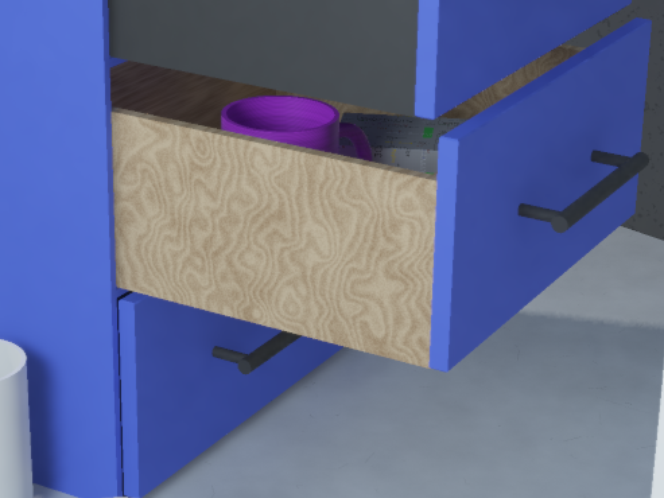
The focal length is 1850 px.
Prompt: Find the distance between pixel (x=58, y=431) and the camera. Give it in m.
Response: 1.23 m

Prompt: Camera-to-pixel (x=583, y=38) range? Give it in m.
Response: 1.69 m

Prompt: Between pixel (x=583, y=38) and pixel (x=158, y=291), what's the distance? Give it in m.
Response: 0.66 m

Prompt: Please compute the straight-line distance between pixel (x=92, y=284) and pixel (x=98, y=475). Give it in m.
Response: 0.14 m

Prompt: What's the 3D distance pixel (x=58, y=431) to pixel (x=299, y=198)? Give it in m.
Response: 0.27 m

Prompt: Of pixel (x=226, y=86) and pixel (x=158, y=291), which sits deeper in the scene?
Response: pixel (x=226, y=86)

Prompt: How far back from the lens is pixel (x=92, y=284)? Give it in m.
Response: 1.17 m

Prompt: How far away from the viewer does pixel (x=299, y=198) sit? Give it in m.
Response: 1.08 m

